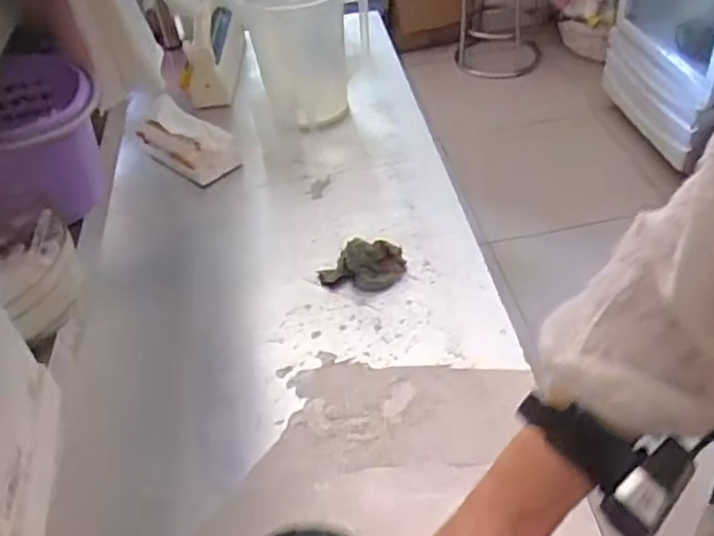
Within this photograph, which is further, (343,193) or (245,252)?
(245,252)

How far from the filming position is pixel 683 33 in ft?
7.77

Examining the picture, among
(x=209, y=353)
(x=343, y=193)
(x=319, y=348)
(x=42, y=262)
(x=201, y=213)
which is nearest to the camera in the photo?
(x=42, y=262)

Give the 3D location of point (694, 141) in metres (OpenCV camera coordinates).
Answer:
(1.331, -0.497, 2.587)

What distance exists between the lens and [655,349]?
418 millimetres

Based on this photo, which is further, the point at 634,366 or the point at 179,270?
the point at 179,270

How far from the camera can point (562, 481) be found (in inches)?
17.59

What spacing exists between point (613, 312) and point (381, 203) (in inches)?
28.03

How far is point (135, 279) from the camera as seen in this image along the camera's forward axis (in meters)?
1.33

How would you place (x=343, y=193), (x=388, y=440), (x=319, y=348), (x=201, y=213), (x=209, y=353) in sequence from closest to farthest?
1. (x=388, y=440)
2. (x=319, y=348)
3. (x=209, y=353)
4. (x=343, y=193)
5. (x=201, y=213)

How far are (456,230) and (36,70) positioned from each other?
624 mm

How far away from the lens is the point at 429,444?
0.74 metres

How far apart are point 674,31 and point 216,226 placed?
1952mm

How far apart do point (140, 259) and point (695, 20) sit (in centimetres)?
211.0

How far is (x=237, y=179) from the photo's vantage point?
130.1 cm

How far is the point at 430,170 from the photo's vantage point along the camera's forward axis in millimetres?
1223

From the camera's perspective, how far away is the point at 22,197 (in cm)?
70.6

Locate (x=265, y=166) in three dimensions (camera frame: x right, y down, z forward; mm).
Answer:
(-176, -197, 1281)

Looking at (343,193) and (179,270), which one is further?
(179,270)

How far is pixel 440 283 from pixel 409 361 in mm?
161

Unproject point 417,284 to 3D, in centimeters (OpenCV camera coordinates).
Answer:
(8.7, 2.4, 95.3)

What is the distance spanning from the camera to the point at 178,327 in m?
1.01

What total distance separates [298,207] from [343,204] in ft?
0.26
